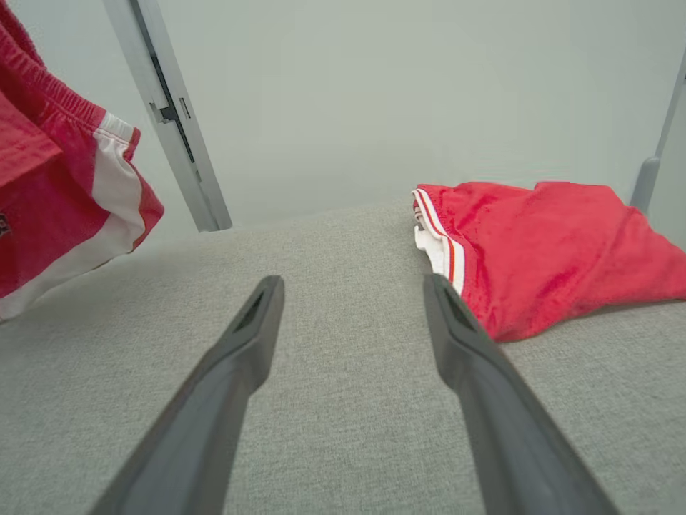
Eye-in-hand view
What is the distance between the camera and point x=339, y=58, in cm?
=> It's about 61.5cm away.
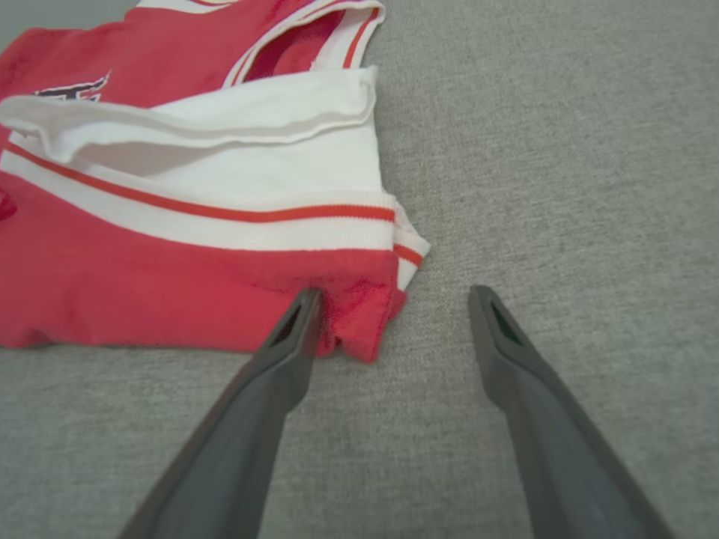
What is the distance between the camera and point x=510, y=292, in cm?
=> It's about 10.0cm away.
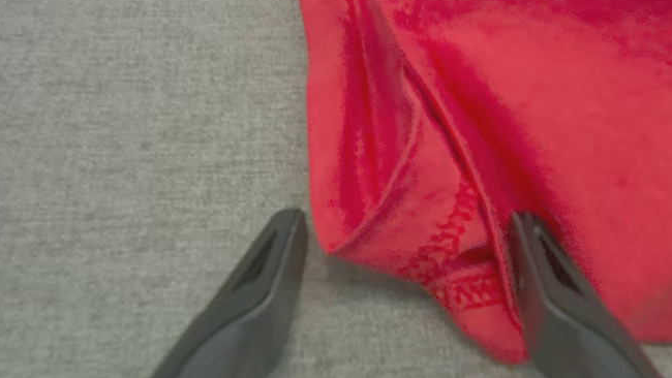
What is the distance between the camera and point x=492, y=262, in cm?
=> It's about 9.6cm away.
